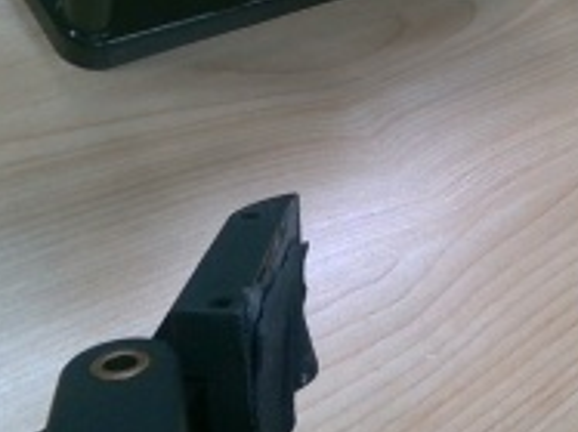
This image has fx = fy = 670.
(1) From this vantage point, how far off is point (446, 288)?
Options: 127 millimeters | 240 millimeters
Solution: 240 millimeters
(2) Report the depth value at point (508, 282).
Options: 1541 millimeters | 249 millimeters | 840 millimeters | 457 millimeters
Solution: 249 millimeters
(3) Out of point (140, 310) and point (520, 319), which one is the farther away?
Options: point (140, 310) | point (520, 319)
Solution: point (520, 319)
